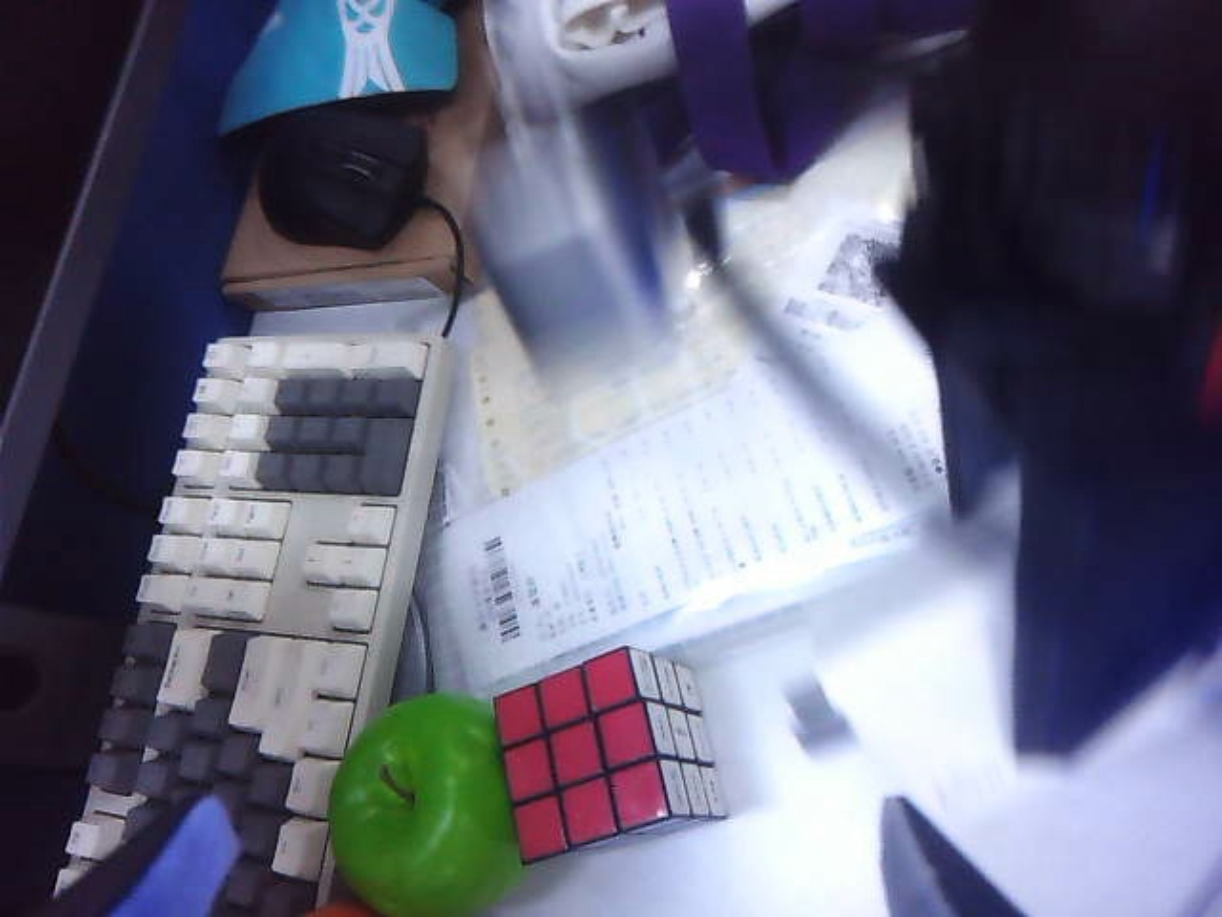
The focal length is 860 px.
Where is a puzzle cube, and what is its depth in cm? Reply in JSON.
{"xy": [604, 740], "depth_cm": 29.3}
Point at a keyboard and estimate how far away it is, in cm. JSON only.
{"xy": [260, 648], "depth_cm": 39.0}
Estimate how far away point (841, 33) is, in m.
0.368
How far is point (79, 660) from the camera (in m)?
0.403
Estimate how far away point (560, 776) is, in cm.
29.5
